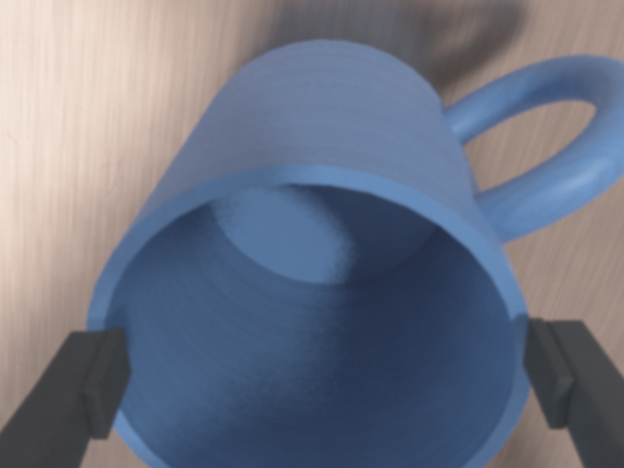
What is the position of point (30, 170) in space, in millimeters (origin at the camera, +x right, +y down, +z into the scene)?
(-82, -18, 197)

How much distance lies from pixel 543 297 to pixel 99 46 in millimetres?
148

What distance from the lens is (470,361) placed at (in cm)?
13.9

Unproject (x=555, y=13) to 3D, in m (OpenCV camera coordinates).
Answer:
(0.062, -0.056, 0.167)

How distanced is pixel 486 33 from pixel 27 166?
0.440ft

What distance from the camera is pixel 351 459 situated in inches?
5.64

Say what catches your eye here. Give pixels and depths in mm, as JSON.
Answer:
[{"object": "mug", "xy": [344, 291], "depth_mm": 200}]

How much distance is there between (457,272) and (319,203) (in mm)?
47

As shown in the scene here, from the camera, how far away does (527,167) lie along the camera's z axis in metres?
0.187

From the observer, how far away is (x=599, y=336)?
21.2 centimetres

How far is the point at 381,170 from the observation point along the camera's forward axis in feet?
0.328

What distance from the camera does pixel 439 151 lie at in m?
0.124

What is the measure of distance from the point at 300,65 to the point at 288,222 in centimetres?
5.6

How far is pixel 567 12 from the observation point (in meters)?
0.167

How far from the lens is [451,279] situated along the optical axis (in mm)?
166
